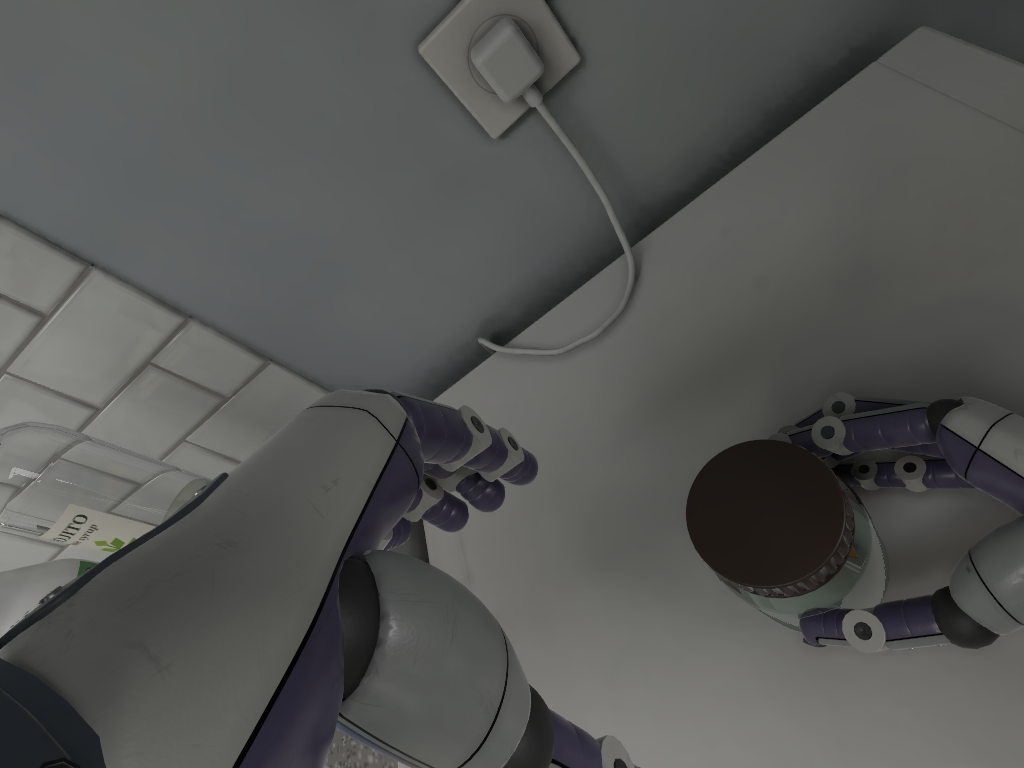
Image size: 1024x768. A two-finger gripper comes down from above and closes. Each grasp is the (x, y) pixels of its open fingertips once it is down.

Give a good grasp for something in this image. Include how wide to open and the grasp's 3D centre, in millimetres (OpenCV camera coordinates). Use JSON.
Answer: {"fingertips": [[711, 592], [853, 462]], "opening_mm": 89, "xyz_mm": [126, 68, 269]}

